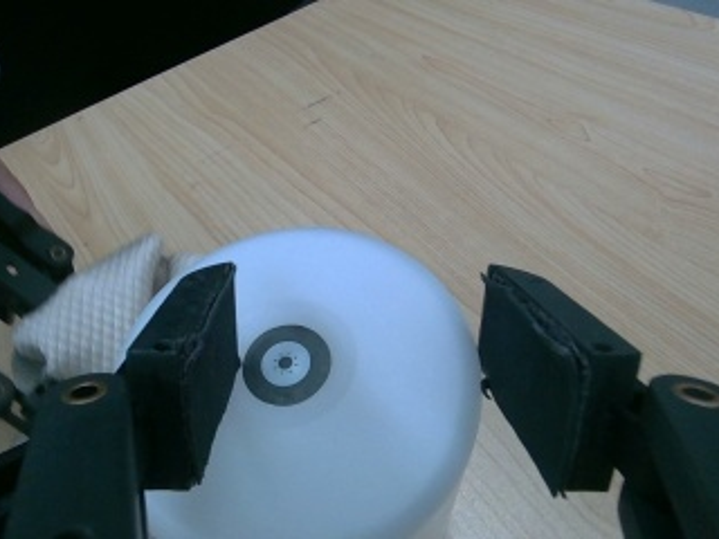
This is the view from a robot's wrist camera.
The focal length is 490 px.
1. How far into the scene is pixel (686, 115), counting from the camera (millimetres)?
About 330 mm
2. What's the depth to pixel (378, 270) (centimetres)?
About 12.3 cm
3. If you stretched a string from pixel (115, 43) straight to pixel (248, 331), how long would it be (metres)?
About 0.542 m
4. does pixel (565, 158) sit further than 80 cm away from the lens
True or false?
False
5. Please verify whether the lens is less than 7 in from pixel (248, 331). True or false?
True
